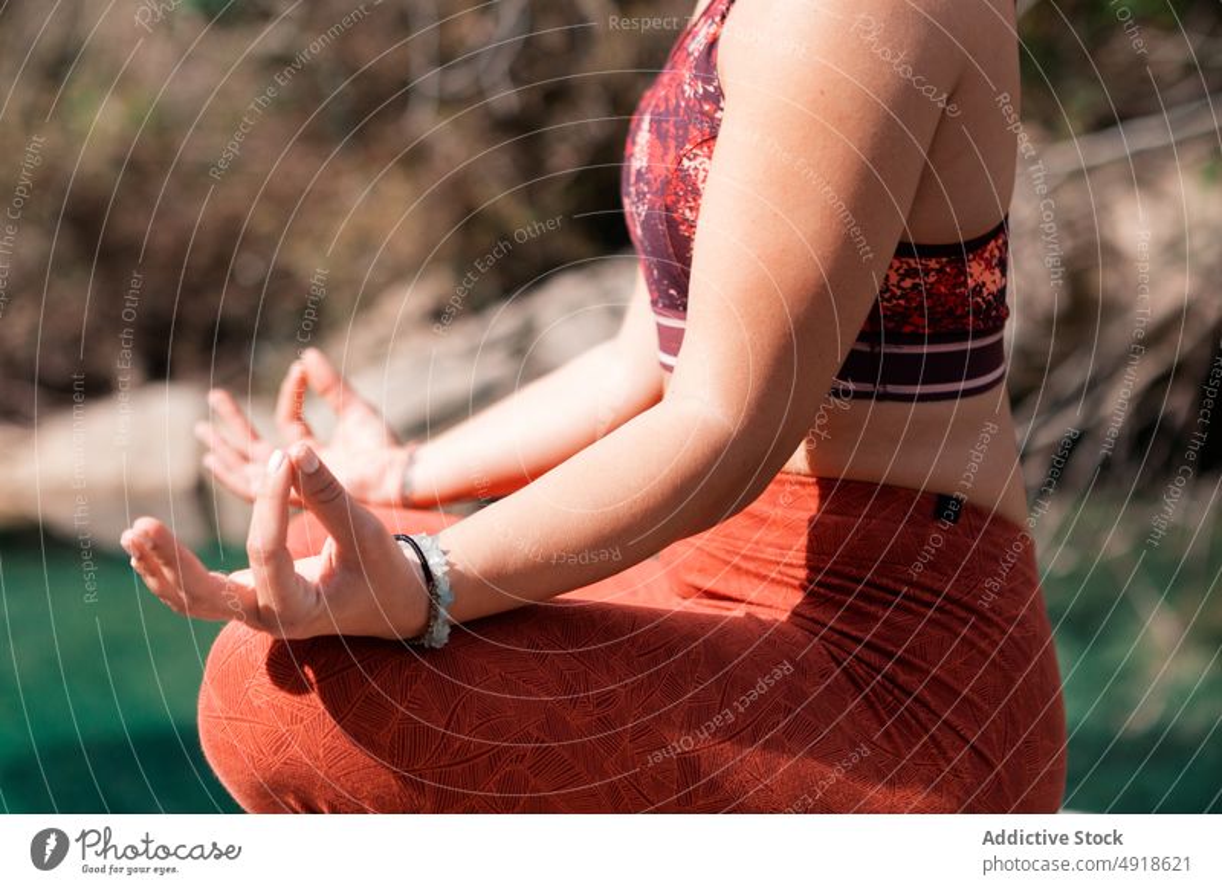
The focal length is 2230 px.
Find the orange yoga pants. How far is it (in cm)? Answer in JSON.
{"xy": [682, 680], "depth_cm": 128.6}
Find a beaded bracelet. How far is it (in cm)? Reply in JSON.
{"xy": [434, 587], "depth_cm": 122.9}
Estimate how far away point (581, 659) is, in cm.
127.4
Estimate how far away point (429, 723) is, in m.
1.24
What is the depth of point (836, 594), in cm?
138.7
